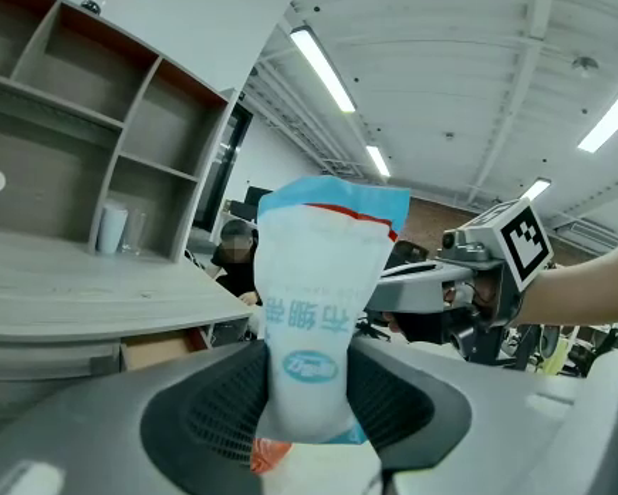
Of the two, the point at (257, 81) and the point at (368, 342), the one nearest the camera is the point at (368, 342).
The depth at the point at (294, 60) is 2.2 meters.
The depth at the point at (198, 216) is 3.6 meters.
Measured point to point, the point at (293, 66) and the point at (463, 191) are 4.2 meters apart.
The real-world distance between the point at (198, 216) and the point at (273, 320) is approximately 4.0 meters.
